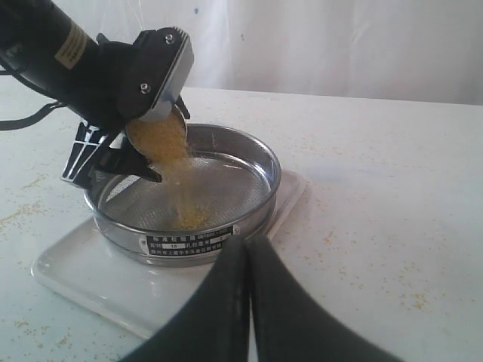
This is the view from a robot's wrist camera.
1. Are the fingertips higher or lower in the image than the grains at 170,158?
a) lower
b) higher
a
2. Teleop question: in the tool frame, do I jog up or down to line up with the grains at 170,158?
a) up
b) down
b
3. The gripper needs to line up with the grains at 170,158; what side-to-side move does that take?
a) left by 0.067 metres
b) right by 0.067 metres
a
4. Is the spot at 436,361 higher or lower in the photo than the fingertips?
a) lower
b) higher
a
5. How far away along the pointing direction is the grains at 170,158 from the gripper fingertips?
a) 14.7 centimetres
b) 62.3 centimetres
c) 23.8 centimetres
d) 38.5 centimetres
c
